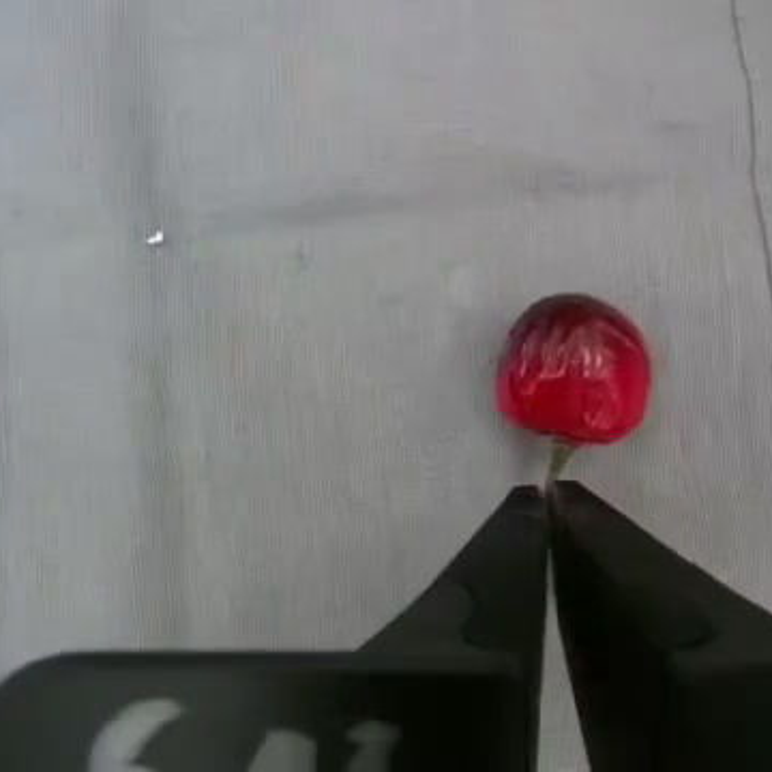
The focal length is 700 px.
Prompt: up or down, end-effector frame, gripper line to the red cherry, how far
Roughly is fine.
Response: Up 1 inch

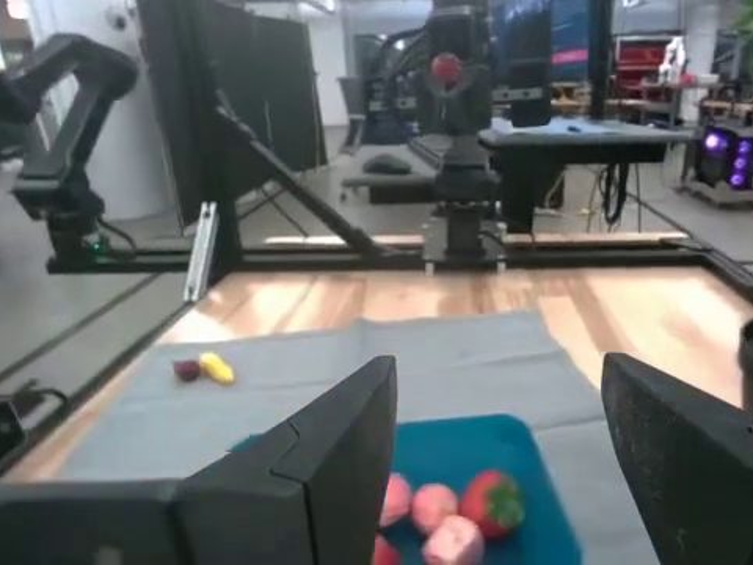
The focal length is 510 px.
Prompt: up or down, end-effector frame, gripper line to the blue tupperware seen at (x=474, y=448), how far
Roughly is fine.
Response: Down 6 inches

